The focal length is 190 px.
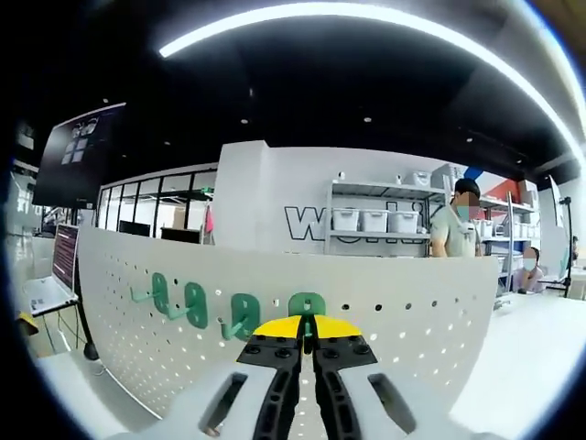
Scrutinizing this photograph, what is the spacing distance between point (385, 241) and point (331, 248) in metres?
0.707

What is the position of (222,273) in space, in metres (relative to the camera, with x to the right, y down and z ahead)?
(-0.065, 0.039, 0.145)

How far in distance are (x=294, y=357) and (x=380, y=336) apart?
97 mm

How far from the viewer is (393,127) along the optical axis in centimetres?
217.0

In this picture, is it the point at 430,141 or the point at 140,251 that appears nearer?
the point at 140,251

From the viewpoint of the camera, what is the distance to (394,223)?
203.6 cm

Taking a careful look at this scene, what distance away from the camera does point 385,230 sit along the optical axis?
81.62 inches

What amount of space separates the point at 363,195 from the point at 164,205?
4146 millimetres

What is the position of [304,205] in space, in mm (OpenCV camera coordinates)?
(22, -272, 2671)

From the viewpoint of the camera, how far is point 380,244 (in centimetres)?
236.4

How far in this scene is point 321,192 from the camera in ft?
8.734

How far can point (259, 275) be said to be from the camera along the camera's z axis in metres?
0.141

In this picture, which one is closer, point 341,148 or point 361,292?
point 361,292

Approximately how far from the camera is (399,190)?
86.08 inches

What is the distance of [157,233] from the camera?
136.36 inches

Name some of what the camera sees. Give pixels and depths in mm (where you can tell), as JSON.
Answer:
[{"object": "green hook", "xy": [306, 303], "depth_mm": 125}, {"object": "person", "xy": [453, 234]}]

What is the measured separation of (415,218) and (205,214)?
2.668 m

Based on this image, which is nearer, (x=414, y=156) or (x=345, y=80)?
(x=345, y=80)
